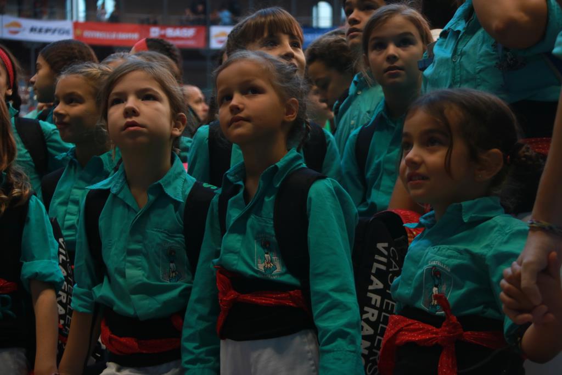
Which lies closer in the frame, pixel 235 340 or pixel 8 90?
pixel 235 340

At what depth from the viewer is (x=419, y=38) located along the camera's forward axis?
3234 millimetres

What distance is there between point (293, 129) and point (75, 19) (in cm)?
2609

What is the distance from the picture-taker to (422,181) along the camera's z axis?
1.98 meters

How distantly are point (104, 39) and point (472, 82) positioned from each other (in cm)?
2512

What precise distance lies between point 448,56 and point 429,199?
25.4 inches

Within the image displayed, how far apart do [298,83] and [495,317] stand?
3.55 ft

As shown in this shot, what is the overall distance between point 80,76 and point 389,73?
149 centimetres

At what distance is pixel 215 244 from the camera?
2371 millimetres

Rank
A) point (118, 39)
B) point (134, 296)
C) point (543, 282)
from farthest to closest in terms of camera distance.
point (118, 39) → point (134, 296) → point (543, 282)

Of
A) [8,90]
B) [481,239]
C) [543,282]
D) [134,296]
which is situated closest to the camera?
[543,282]

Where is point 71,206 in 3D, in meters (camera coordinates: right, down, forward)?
(-0.97, 0.09, 3.40)

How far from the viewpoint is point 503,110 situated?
78.3 inches

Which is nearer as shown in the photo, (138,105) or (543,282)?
(543,282)

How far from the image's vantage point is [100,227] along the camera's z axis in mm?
2521

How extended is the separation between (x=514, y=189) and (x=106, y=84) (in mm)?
1518

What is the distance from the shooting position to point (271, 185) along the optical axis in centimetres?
227

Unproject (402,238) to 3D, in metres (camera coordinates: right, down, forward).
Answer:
(0.40, 0.17, 2.44)

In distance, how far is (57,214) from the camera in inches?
134

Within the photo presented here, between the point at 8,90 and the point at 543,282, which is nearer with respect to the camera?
the point at 543,282

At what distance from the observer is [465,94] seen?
79.4 inches

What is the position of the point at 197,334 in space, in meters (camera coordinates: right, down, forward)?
(-0.26, 0.46, 2.31)

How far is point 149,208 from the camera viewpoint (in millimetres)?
2490
